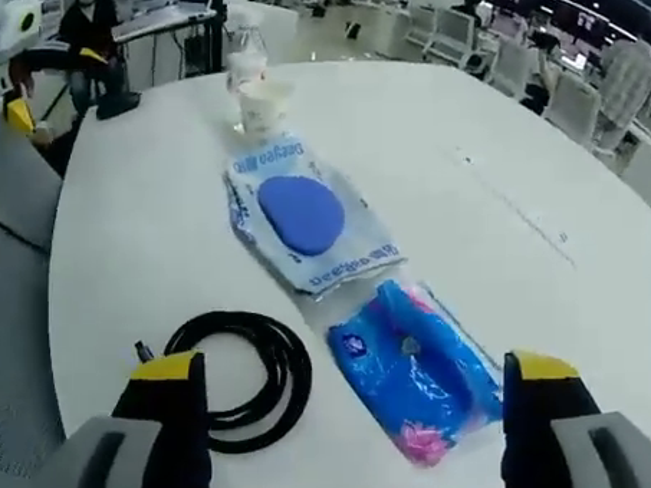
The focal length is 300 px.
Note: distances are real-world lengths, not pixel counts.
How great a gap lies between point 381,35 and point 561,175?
13.578 ft

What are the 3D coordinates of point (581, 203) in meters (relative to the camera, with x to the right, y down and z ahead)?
(0.473, -0.070, 0.414)

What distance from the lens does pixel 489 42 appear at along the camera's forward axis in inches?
93.00

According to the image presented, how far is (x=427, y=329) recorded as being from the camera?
200mm

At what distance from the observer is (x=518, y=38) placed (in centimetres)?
222.2

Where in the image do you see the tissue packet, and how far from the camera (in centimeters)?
(418,368), 19.9 centimeters

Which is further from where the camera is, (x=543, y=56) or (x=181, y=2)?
(x=543, y=56)

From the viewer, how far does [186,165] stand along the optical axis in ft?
1.176

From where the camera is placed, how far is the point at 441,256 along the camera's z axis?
0.301 m

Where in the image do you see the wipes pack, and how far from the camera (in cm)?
(306,224), 29.3 cm

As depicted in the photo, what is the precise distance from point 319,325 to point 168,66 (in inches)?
73.09

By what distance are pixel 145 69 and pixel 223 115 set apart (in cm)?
160.9

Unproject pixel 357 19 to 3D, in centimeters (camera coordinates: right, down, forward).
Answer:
(44.3, -379.3, 409.6)

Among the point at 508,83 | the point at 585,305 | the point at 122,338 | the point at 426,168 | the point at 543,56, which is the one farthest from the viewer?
the point at 508,83

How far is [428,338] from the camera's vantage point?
198 millimetres

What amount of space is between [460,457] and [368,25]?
16.672 feet

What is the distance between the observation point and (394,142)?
0.445m

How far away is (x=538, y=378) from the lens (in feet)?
0.257

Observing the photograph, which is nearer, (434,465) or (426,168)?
(434,465)

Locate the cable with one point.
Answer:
(242, 376)
